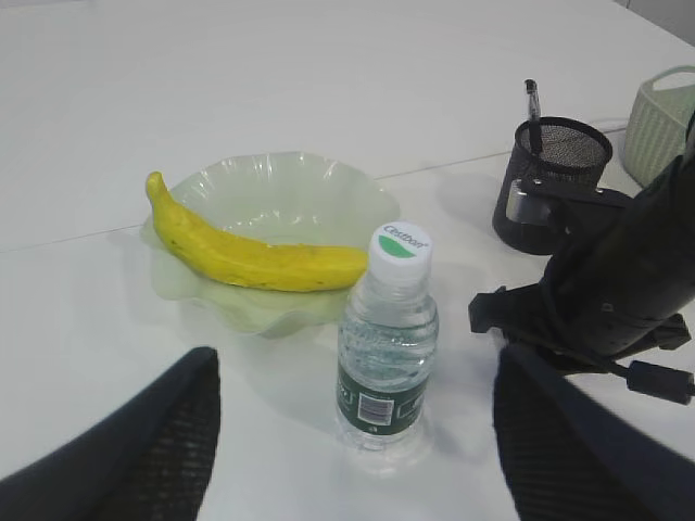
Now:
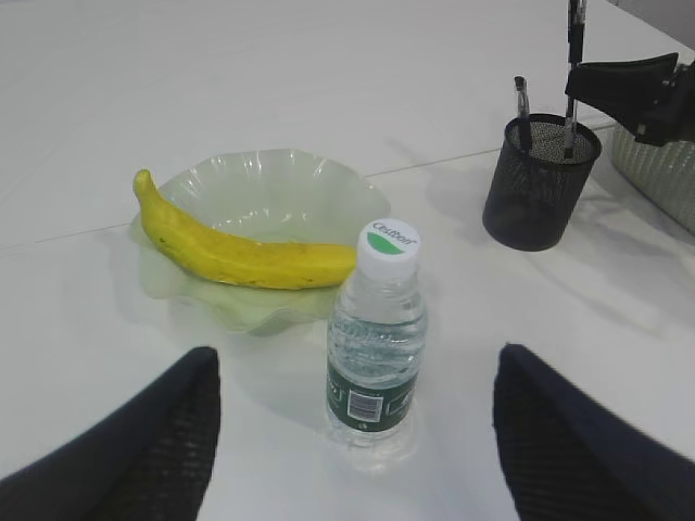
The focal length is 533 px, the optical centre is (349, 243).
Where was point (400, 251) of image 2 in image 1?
[411, 254]
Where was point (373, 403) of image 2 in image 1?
[383, 406]
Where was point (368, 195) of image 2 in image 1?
[378, 198]
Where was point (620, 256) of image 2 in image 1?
hidden
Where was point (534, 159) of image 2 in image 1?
[545, 161]
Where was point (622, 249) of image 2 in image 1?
hidden
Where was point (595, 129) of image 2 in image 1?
[606, 132]
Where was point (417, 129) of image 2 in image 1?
[427, 132]
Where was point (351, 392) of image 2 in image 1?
[361, 395]
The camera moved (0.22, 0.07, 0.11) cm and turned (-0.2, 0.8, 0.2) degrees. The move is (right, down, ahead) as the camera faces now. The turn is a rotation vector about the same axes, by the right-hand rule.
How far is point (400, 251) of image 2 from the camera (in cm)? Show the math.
Match in image 1: (411, 254)
Lens distortion: small
Without the rotation = (411, 254) rotated by (0.2, -0.8, -0.2) degrees = (403, 252)
Shift in x = 403 - 400 = 3 px, too small to triangulate
Depth by eye ~ 25.8 cm
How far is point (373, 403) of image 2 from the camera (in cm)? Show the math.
Match in image 1: (383, 406)
Lens distortion: small
Without the rotation = (383, 406) rotated by (0.2, -0.8, -0.2) degrees = (376, 404)
Shift in x = 376 - 373 = 3 px, too small to triangulate
Depth by eye ~ 32.4 cm
